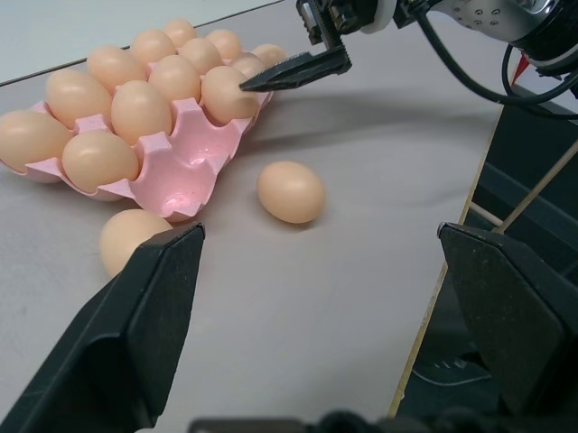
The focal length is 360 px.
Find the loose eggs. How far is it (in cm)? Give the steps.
Pixel: (291, 192)
Endpoints: (257, 192), (324, 192)
Span in pixels = 324 - 257 = 67 px
Physical span ≈ 4.4 cm
Depth = focal length × physical span / span in pixels = 360 × 4.4 / 67 = 23.6 cm
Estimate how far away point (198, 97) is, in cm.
27.6
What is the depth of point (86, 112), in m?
0.235
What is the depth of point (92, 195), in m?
0.207
